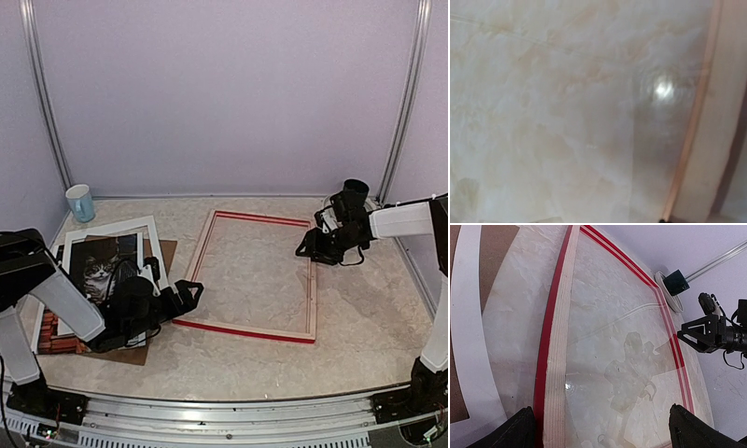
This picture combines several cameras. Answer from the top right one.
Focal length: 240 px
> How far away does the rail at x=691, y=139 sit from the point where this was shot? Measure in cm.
10.8
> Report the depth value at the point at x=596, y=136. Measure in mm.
134
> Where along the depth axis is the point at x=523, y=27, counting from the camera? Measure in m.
0.166
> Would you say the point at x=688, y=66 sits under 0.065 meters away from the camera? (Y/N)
N.
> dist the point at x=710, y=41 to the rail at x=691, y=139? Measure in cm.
4.7
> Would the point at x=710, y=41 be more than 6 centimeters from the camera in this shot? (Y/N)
Y.
